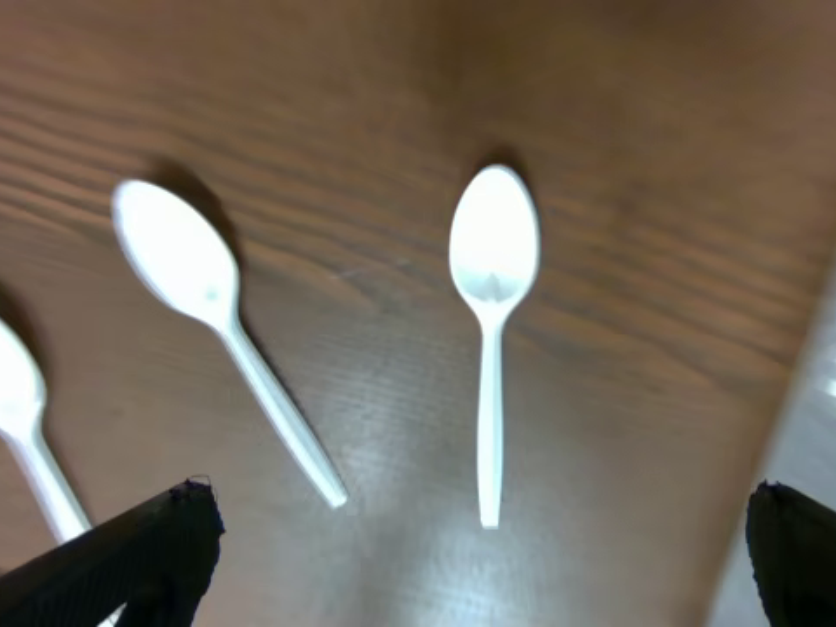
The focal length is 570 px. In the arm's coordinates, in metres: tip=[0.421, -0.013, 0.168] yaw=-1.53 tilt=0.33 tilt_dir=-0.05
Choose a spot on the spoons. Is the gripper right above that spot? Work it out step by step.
Spoons: at (493, 298)
Where the gripper would land: (464, 341)
Gap right in the image ~ 0.013 m
Gap up in the image ~ 0.020 m
Image right, in the arm's axes = (cos(yaw), sin(yaw)) = (cos(-1.53), sin(-1.53)) = (0.041, -0.999)
Image up, in the arm's axes = (-sin(yaw), cos(yaw)) = (0.999, 0.041)
Move = gap right * image right + gap up * image up = 0.013 * (0.041, -0.999) + 0.020 * (0.999, 0.041) = (0.021, -0.012) m
Target = tip + move = (0.421, -0.013) + (0.021, -0.012) = (0.442, -0.025) m
Length of the move = sqrt(0.021**2 + (-0.012)**2) = 0.024 m
Lined up (within 0.02 m)? 0.024 >= 0.02, so no
